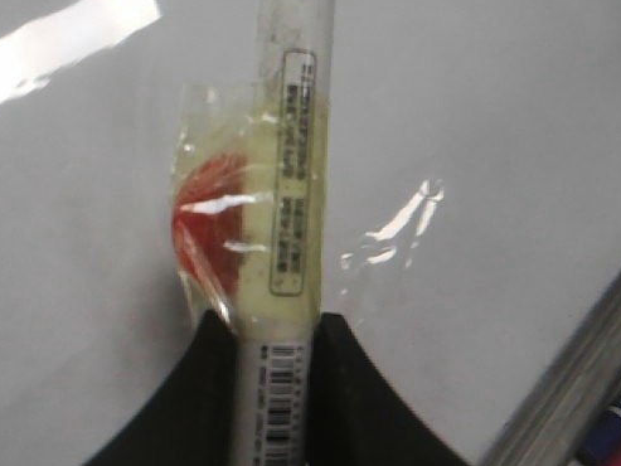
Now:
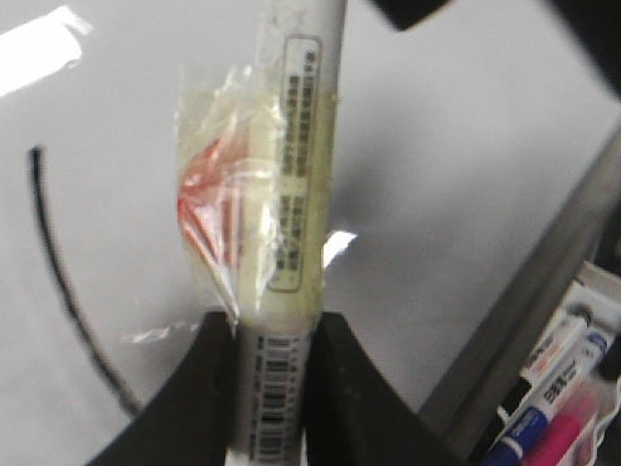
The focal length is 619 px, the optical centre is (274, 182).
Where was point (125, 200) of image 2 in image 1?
hidden
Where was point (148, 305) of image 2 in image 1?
hidden
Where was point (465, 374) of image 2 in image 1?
[603, 332]
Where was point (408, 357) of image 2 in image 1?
[544, 312]
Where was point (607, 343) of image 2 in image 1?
out of view
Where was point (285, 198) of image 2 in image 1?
moved
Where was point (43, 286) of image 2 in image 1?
hidden
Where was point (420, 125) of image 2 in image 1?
[549, 73]
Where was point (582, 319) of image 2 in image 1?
out of view
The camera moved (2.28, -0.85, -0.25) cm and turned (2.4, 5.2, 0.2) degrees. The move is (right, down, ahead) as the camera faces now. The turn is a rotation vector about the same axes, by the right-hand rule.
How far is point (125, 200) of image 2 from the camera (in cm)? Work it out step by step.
In image 1: hidden, so can't triangulate
Depth by eye ~ 17.8 cm
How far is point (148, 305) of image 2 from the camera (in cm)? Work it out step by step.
In image 1: hidden, so can't triangulate
Depth by eye ~ 17.1 cm
